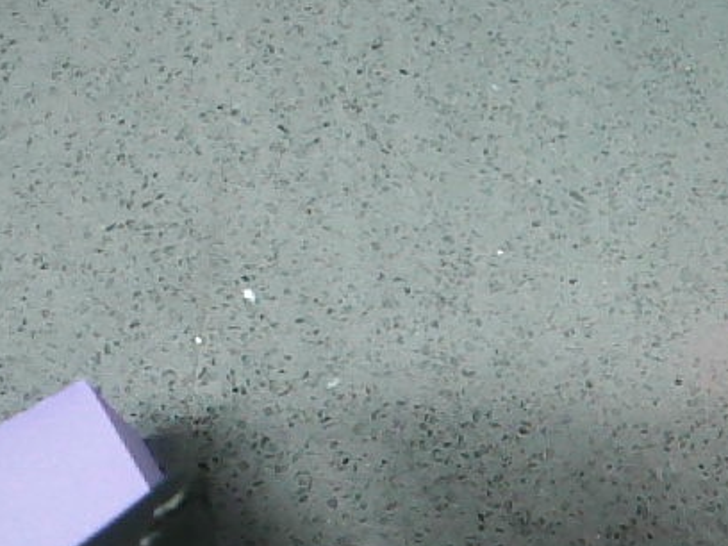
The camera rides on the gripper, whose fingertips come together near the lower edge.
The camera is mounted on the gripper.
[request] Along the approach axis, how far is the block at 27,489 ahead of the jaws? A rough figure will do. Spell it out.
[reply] seven centimetres
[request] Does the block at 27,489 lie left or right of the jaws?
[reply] left
